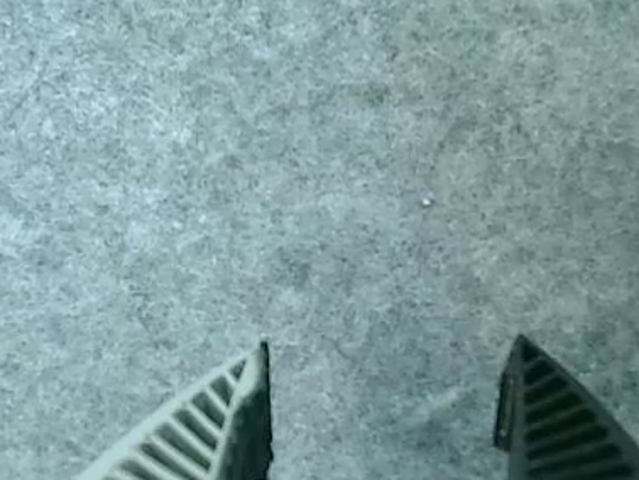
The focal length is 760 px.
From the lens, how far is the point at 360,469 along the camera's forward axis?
0.17 metres

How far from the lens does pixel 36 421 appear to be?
0.17 m

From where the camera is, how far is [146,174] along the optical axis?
174 mm

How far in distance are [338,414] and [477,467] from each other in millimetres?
33

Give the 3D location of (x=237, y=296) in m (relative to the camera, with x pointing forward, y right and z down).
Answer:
(0.170, -0.018, 0.013)

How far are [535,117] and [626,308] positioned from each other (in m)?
0.05

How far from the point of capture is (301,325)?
169 mm

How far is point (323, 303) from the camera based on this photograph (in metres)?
0.17

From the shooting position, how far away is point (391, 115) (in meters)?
0.17

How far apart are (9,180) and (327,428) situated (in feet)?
0.29

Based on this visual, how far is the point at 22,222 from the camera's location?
0.17m

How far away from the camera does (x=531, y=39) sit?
17.5cm

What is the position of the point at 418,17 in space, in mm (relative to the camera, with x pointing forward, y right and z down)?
(176, 23, -50)

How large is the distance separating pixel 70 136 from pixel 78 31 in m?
0.02

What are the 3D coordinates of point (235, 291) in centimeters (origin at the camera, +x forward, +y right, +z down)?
(17.0, -1.9, 1.2)

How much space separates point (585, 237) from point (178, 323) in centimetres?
9.3

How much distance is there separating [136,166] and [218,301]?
36mm

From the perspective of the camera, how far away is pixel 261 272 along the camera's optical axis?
0.560 ft
